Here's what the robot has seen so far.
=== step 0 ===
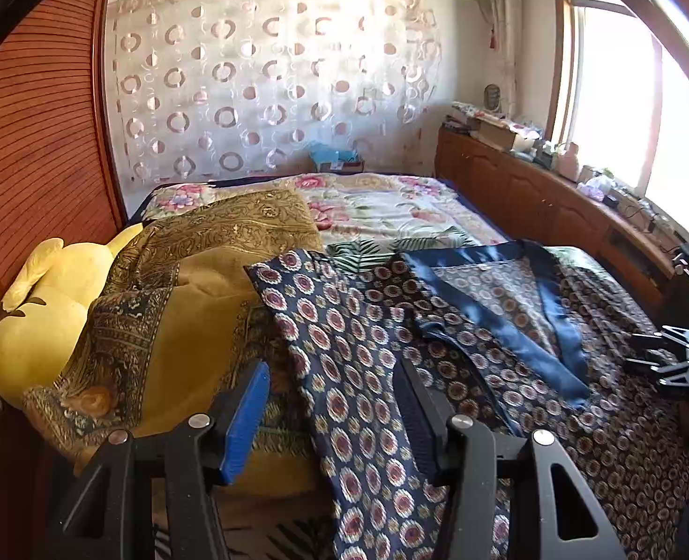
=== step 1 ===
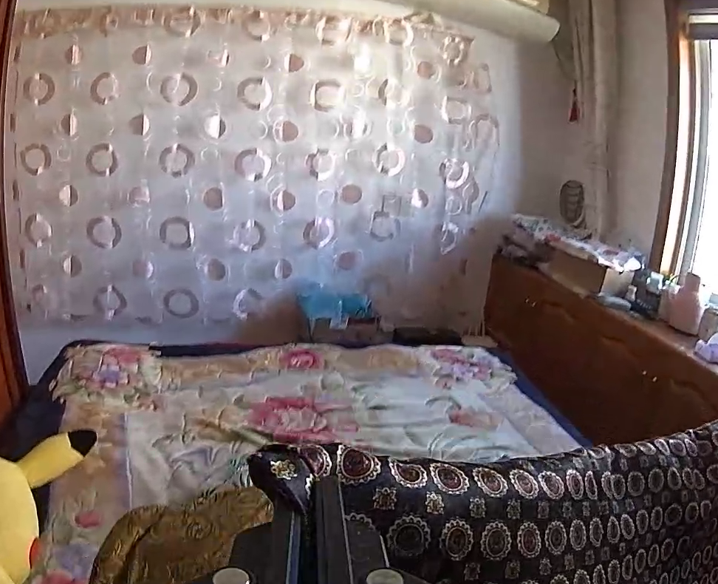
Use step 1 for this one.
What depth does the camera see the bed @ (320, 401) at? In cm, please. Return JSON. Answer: {"result_cm": 116}
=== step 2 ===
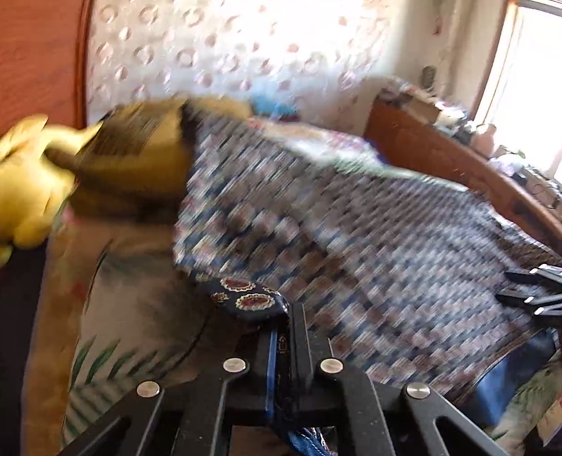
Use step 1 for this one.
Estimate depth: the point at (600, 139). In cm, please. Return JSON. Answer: {"result_cm": 200}
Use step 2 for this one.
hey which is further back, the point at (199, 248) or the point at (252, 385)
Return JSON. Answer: {"result": "point at (199, 248)"}
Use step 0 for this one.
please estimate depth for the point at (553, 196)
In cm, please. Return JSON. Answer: {"result_cm": 122}
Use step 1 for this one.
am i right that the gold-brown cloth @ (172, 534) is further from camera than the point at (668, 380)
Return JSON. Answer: {"result": false}
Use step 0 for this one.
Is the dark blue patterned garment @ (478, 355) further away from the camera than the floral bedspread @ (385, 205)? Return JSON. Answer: {"result": false}
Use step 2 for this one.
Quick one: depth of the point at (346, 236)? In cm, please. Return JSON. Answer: {"result_cm": 26}
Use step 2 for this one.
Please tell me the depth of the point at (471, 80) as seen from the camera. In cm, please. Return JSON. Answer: {"result_cm": 158}
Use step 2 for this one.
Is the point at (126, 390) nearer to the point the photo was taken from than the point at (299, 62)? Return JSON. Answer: {"result": true}
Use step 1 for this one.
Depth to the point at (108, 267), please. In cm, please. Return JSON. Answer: {"result_cm": 176}
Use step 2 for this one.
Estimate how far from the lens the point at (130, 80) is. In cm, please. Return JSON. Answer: {"result_cm": 160}
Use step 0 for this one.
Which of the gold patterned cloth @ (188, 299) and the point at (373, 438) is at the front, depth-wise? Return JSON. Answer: {"result": "point at (373, 438)"}
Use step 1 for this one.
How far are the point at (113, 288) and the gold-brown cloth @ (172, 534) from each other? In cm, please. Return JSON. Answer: {"result_cm": 178}
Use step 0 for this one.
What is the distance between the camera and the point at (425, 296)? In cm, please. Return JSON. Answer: {"result_cm": 27}
